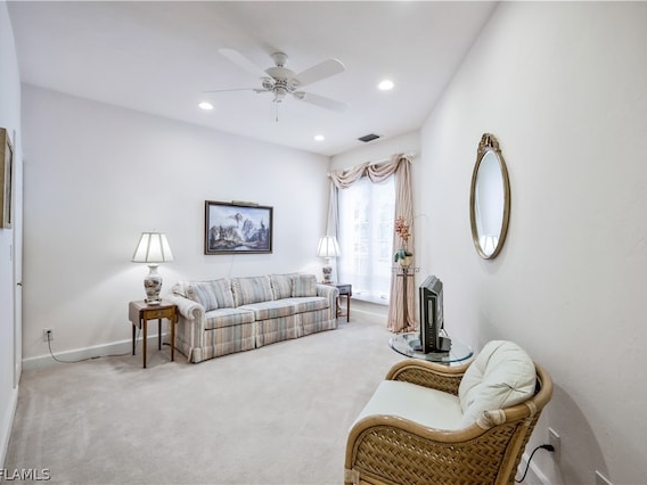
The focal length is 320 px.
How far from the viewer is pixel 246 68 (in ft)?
7.97

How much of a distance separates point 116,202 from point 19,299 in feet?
4.31

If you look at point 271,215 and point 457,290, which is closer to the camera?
point 457,290

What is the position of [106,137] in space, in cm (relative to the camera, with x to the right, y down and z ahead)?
(-245, -119, 376)

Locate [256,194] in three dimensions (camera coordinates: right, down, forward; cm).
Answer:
(-101, -74, 502)

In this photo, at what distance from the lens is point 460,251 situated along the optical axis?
2860mm

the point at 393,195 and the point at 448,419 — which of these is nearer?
the point at 448,419

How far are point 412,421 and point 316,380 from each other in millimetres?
1831

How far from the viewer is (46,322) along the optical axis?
342 cm

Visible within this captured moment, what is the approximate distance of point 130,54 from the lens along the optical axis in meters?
2.74

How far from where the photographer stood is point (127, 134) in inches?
153

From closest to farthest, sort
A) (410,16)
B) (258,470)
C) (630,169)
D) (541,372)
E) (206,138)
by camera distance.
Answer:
1. (630,169)
2. (541,372)
3. (258,470)
4. (410,16)
5. (206,138)

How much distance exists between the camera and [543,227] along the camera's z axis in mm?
1534

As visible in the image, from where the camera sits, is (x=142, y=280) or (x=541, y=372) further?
(x=142, y=280)

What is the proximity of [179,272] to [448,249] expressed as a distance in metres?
3.32

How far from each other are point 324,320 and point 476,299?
2.60m

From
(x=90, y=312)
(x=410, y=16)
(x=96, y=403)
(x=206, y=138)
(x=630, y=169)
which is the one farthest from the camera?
(x=206, y=138)

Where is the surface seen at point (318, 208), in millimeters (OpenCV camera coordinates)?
(-79, -593, 5752)

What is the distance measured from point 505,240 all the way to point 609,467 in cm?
115

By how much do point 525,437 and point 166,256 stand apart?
11.9 feet

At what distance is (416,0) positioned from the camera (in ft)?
6.78

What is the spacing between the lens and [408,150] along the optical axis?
4673 millimetres

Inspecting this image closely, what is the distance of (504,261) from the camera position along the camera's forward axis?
1965 mm
